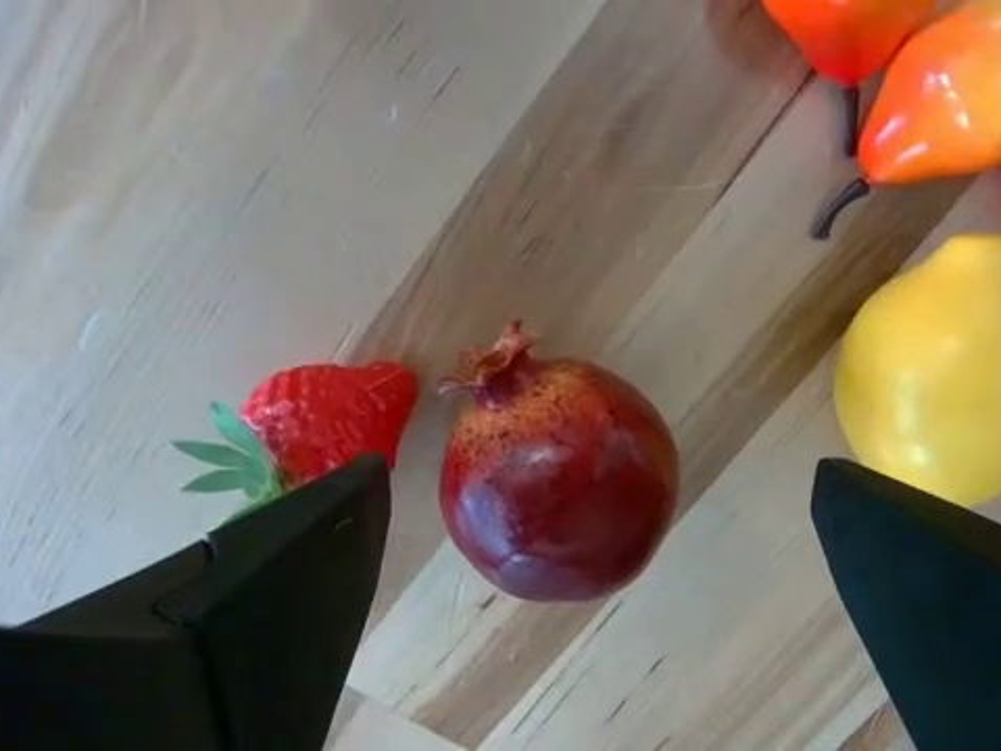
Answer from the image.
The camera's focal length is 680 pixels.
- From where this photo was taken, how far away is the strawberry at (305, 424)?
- 12.6 cm from the camera.
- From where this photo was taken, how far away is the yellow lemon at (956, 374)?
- 12.4 cm from the camera.
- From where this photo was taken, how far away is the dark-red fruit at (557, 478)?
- 11.7 cm from the camera.
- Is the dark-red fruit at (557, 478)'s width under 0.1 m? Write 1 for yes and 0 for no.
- 1
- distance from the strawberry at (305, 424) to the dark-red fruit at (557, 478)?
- Just about 4.9 cm.
